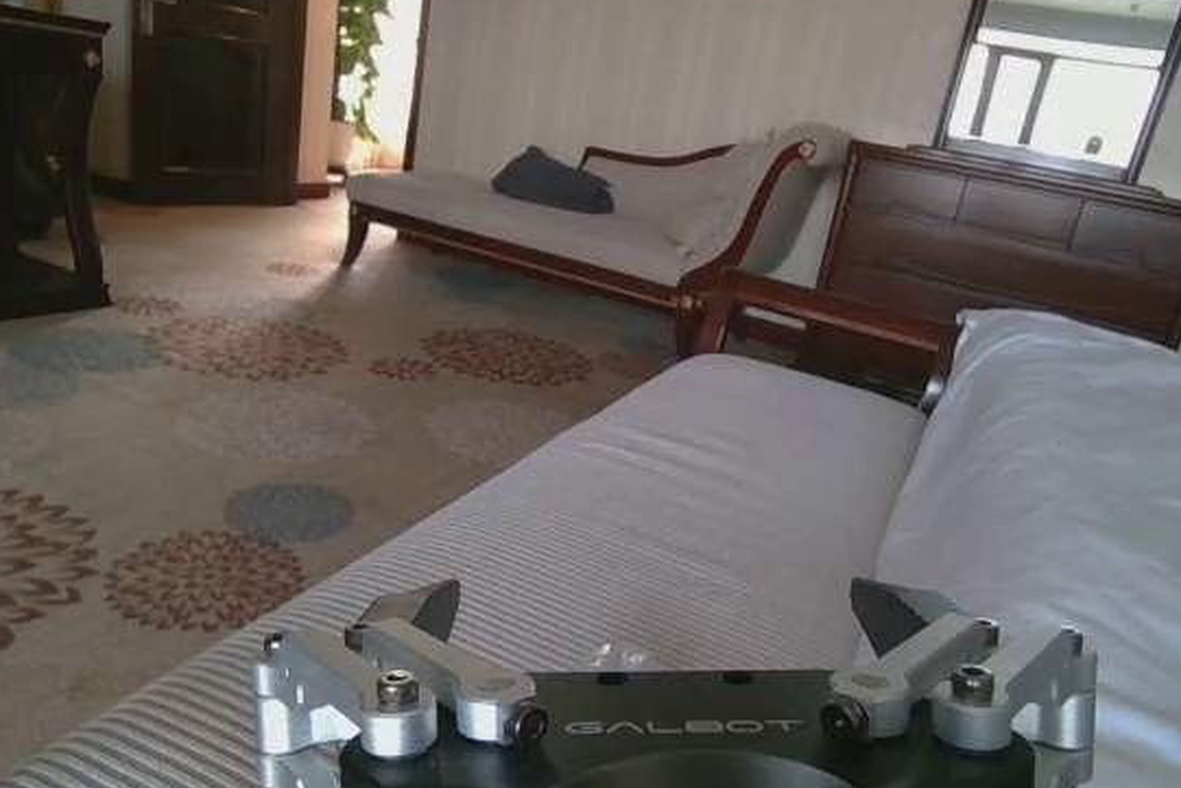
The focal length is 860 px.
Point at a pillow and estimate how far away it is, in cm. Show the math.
Location: (535, 180)
Endpoints: (504, 167), (610, 193)
Size in the image = √((610 - 504)² + (193 - 167)²) = 109 px
Physical size ≈ 43.3 cm
Depth = focal length · physical size / size in the image = 860 · 43.3 / 109 = 341.6 cm
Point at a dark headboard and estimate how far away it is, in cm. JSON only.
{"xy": [939, 234], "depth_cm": 278.4}
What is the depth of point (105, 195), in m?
3.737
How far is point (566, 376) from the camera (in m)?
2.635
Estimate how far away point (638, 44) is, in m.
3.451
